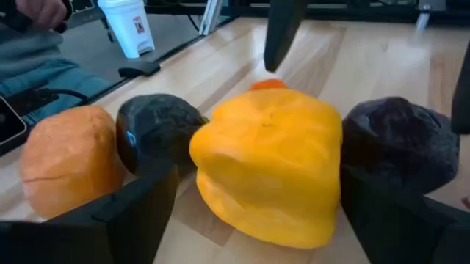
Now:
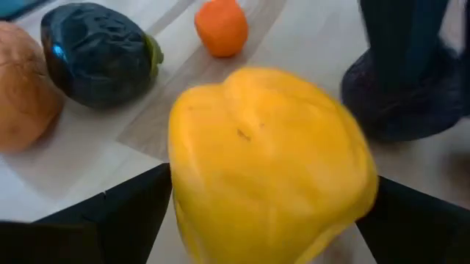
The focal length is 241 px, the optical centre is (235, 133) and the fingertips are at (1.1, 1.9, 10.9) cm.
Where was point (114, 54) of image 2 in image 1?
[176, 138]
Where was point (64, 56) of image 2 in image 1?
[135, 141]
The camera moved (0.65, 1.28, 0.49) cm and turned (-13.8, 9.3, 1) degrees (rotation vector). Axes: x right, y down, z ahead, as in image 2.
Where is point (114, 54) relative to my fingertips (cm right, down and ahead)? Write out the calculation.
Match in image 1: (176, 138)
Lens distortion: small
Without the rotation = (176, 138) rotated by (13.8, -9.3, -1) degrees = (130, 79)
Shift in y = 79 - 54 = 25 px
Pixels from centre = 79 - 133 = -54 px
Depth = (focal length × move down - pixels from centre × move ahead) / shift = (241 × 1.28 - (-54) × 0.49) / 25 = (308.48 - (-26.46)) / 25 = 334.94 / 25 = 13.4 cm
Right of the camera = (x - centre x) × depth / focal length = (114 - 235) × 13.4 / 241 = -6.7 cm
Down from the camera = (y - centre y) × depth / focal length = (54 - 133) × 13.4 / 241 = -4.4 cm
From the fingertips = (right, down, depth) - fingertips = (-6.7, -4.4, 13.4) - (1.1, 1.9, 10.9) = (-7.8, -6.3, 2.5) cm
If I closed now, would that point be between the fingertips? no
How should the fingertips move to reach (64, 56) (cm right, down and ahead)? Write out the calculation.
Match in image 1: (135, 141)
Lens distortion: small
Without the rotation = (135, 141) rotated by (13.8, -9.3, -1) degrees = (82, 83)
Shift in y = 83 - 56 = 27 px
Pixels from centre = 83 - 133 = -50 px
Depth = (focal length × move down - pixels from centre × move ahead) / shift = (241 × 1.28 - (-50) × 0.49) / 27 = (308.48 - (-24.5)) / 27 = 332.98 / 27 = 12.3 cm
Right of the camera = (x - centre x) × depth / focal length = (64 - 235) × 12.3 / 241 = -8.7 cm
Down from the camera = (y - centre y) × depth / focal length = (56 - 133) × 12.3 / 241 = -3.9 cm
From the fingertips = (right, down, depth) - fingertips = (-8.7, -3.9, 12.3) - (1.1, 1.9, 10.9) = (-9.8, -5.8, 1.4) cm
If I closed now, would that point be between the fingertips? no
